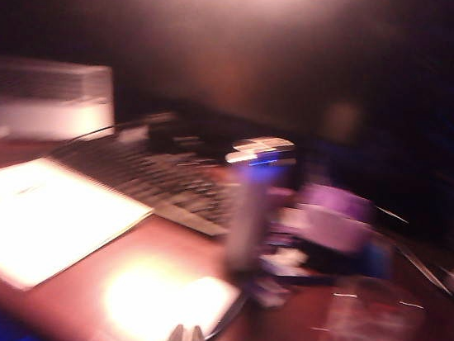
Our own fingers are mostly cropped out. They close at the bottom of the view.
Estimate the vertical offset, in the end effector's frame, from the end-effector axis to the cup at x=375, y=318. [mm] down by 252
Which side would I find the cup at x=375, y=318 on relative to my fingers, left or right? right
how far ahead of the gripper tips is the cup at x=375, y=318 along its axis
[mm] 225
